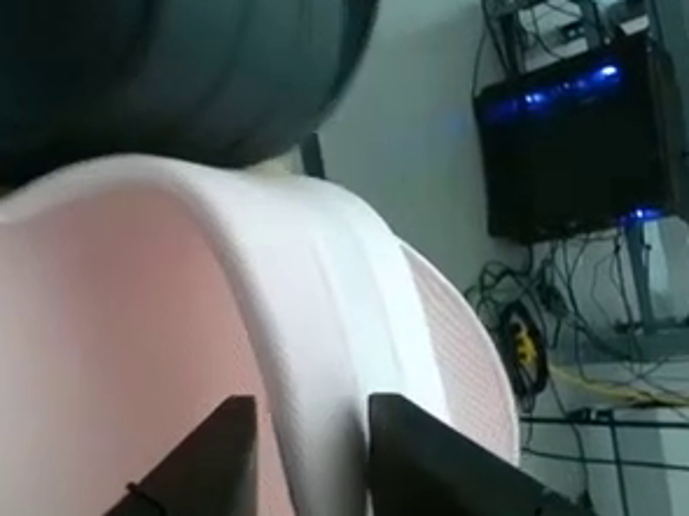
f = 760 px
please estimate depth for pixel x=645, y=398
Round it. around 2.4 meters
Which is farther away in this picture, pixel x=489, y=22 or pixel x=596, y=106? pixel x=489, y=22
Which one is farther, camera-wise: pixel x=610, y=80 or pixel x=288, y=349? pixel x=610, y=80
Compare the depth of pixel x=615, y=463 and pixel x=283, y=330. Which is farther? pixel x=615, y=463
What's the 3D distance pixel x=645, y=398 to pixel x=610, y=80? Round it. around 0.9 meters
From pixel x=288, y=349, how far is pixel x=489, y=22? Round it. around 2.6 meters
